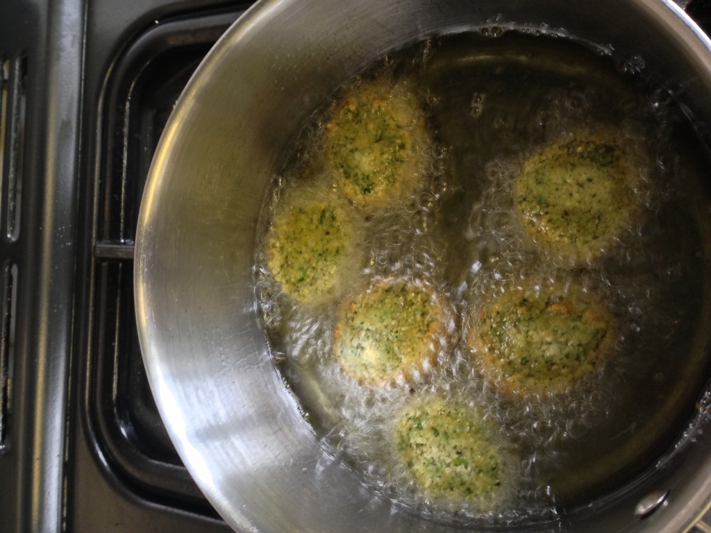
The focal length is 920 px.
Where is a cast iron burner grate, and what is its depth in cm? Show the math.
Pixel: (112, 258)
Endpoints: (126, 481), (148, 30)
Apparent size = √((148 − 126)² + (481 − 30)²) = 452 px
True size ≈ 18.9 cm
Depth = focal length × true size ÷ apparent size = 920 × 18.9 ÷ 452 = 38.5 cm
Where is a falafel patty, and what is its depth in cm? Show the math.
Pixel: (541, 336)
Endpoints: (469, 345), (614, 328)
Apparent size = √((614 − 469)² + (345 − 328)²) = 146 px
True size ≈ 5.9 cm
Depth = focal length × true size ÷ apparent size = 920 × 5.9 ÷ 146 = 37.2 cm
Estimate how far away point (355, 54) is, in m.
0.380
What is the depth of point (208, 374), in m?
0.369
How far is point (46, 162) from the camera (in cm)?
38.0
